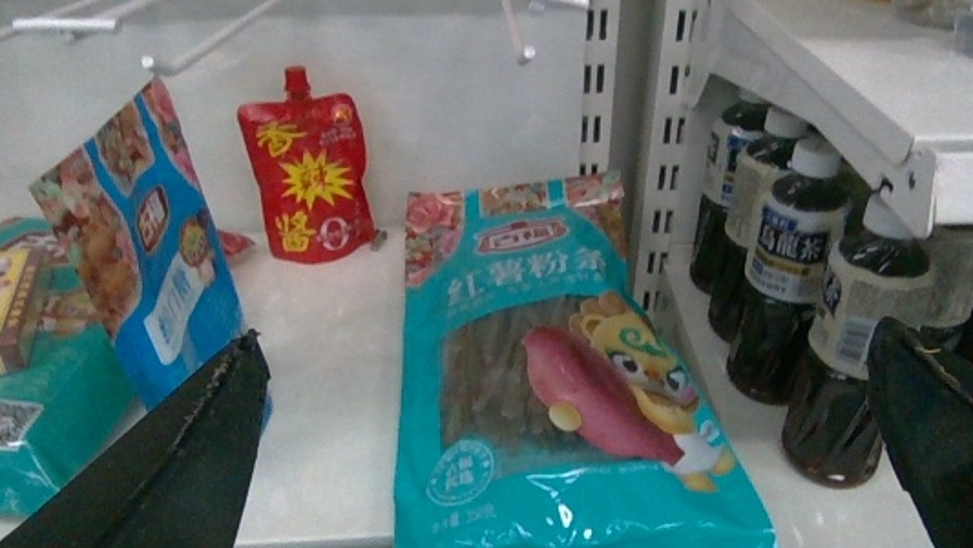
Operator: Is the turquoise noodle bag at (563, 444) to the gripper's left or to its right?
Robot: right
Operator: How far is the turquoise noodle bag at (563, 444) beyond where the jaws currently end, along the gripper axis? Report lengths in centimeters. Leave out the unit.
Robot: 21.1
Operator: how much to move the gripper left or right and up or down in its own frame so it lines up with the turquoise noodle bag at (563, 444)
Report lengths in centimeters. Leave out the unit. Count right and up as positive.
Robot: (3.0, -25.8)
